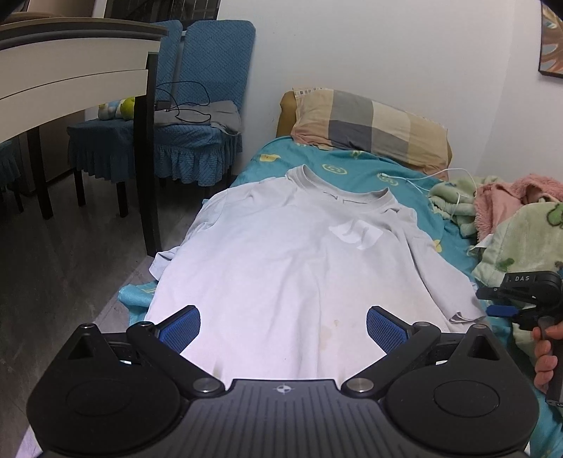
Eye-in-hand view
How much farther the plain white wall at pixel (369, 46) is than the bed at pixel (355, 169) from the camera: 138mm.
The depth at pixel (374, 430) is 43mm.
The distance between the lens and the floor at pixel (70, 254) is 790mm.
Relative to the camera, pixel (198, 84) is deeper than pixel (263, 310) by 769mm.
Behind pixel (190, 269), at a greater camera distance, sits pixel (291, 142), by 594mm.
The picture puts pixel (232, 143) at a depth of 1016mm.
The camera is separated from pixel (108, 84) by 391mm.
